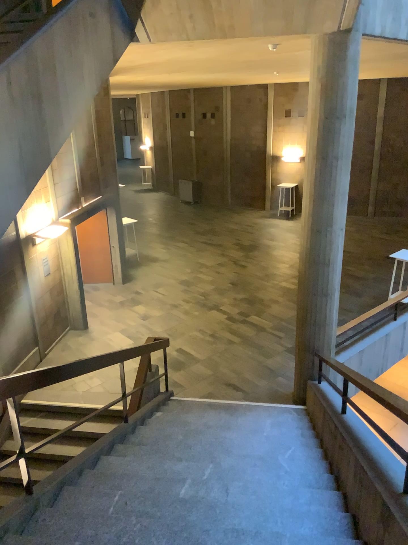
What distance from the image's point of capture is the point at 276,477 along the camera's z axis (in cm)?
344

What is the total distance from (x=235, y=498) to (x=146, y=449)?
117 cm

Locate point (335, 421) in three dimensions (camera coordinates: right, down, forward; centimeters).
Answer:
(109, 127, 371)

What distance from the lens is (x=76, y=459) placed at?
134 inches

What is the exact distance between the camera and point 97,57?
425 centimetres

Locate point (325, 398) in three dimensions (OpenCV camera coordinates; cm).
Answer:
(115, 124, 423)

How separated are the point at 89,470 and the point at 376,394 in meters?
2.17

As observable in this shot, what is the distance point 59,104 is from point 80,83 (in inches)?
22.9

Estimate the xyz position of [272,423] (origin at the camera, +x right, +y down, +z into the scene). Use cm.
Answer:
(75, 172, 493)

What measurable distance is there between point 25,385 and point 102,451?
151 centimetres

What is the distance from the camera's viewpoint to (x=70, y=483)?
3.19 meters

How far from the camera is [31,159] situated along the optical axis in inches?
117

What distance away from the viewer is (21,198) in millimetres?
2906

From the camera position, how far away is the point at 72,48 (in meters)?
3.60

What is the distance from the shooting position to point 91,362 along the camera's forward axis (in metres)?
3.34

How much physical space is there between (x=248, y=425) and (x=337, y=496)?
175cm

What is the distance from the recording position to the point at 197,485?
3225 mm
